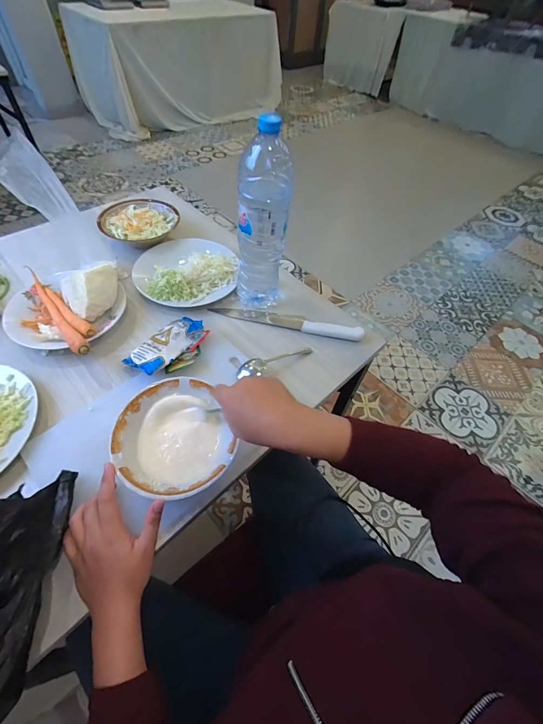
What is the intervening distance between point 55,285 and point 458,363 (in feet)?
5.31

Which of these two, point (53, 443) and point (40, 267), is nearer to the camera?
point (53, 443)

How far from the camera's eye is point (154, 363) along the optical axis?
1.672 feet

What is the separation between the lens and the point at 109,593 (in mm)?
344

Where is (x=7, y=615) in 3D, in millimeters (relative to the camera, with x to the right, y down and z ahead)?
(-255, 245, 311)

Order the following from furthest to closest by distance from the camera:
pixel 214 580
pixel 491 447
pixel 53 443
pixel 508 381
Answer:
pixel 508 381 > pixel 491 447 > pixel 214 580 > pixel 53 443

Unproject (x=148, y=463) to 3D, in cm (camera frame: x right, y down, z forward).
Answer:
(-16.4, 13.6, 43.1)

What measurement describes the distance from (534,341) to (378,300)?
2.689 ft

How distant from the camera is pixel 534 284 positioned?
1.96 meters

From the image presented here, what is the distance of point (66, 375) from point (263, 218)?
16.44 inches

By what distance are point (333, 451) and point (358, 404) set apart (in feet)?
3.57

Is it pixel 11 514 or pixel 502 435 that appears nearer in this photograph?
pixel 11 514

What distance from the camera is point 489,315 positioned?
1.75m

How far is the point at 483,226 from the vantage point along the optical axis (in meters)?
2.36

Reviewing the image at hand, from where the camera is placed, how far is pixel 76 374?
54.8 cm

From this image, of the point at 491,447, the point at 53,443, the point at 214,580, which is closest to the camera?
the point at 53,443

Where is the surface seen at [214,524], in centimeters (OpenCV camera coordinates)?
(-18.9, 53.5, 106.2)

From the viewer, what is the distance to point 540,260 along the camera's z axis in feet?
6.86

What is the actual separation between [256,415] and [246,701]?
23.6 centimetres

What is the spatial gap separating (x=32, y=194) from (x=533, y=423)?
6.018ft

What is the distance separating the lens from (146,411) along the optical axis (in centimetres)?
46.3

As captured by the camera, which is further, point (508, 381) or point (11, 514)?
point (508, 381)

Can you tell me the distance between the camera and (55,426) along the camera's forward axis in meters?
0.47
